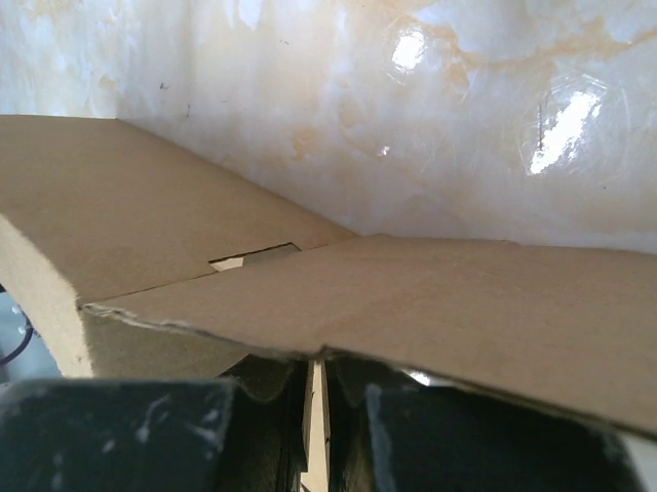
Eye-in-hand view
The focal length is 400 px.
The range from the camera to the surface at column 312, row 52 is 13.5 cm.
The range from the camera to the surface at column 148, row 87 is 20.4 cm.
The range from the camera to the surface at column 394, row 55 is 11.7 cm.
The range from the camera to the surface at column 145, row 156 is 16.9 cm.
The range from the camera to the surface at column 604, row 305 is 6.5 cm.
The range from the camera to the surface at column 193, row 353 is 9.2 cm.
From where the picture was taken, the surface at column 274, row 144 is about 15.7 cm away.
